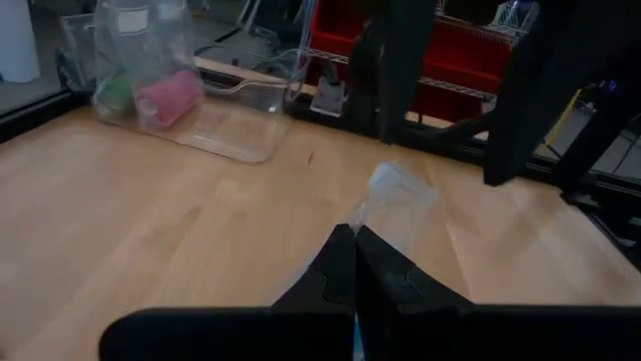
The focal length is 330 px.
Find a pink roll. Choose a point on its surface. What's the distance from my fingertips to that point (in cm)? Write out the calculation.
Where the fingertips would meet: at (352, 240), depth ~ 11.0 cm
Pink roll: at (168, 95), depth ~ 40.7 cm
Forward = object depth - fingertip depth = 40.7 - 11.0 = 29.7 cm
Right of the fingertips ~ -20.4 cm
Down from the fingertips ~ -13.0 cm
Straight-line distance = sqrt(forward**2 + right**2 + down**2) = sqrt(29.7**2 + (-20.4)**2 + (-13.0)**2) = 38.3 cm
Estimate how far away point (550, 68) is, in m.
0.094
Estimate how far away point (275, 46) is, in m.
2.803
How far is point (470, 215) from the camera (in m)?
0.405
